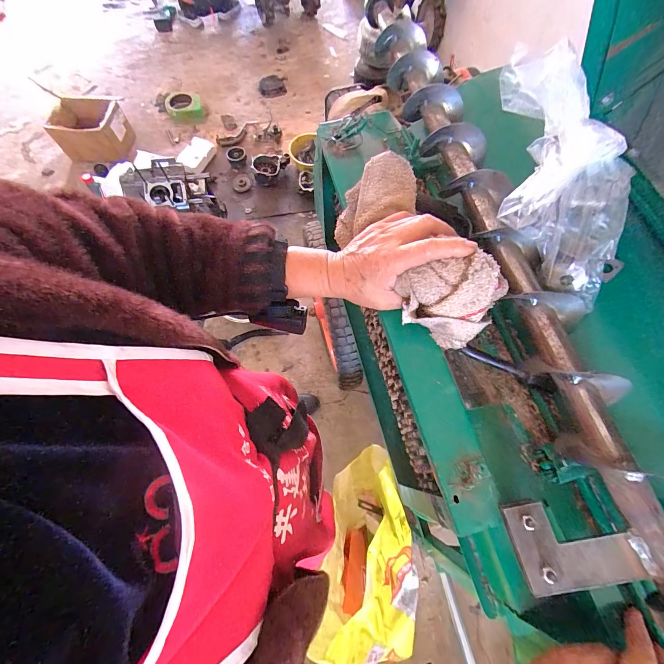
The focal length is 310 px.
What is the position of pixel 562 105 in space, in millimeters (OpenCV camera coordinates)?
(203, -200, 276)

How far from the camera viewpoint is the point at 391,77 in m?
0.477

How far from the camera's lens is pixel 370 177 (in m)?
0.367

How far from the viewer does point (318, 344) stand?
1.441m

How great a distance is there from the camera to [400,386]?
452mm

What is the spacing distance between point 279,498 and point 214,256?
0.833 ft

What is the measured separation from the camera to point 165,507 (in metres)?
0.181

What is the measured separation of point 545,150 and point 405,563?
1021 millimetres

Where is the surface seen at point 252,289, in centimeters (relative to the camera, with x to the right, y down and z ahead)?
(-8.5, -4.6, 33.8)

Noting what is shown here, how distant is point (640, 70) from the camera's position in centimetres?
35.5

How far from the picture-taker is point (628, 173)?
284 mm

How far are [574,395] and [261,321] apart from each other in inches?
12.98

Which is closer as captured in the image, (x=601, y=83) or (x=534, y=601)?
(x=601, y=83)

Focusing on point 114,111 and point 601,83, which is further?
point 114,111

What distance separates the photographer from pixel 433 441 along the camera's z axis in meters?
0.308

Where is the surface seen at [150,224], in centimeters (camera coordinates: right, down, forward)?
(-17.5, -10.4, 30.0)

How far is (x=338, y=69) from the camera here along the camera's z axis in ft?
7.308

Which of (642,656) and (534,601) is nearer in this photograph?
(642,656)

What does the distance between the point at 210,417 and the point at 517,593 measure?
0.478 m

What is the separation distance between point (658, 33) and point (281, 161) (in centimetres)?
175.3

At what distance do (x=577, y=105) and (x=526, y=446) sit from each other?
32.5cm

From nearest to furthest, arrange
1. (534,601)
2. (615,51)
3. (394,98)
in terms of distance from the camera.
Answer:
(615,51) → (534,601) → (394,98)

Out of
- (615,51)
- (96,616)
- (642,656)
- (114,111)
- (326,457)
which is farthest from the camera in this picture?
(114,111)
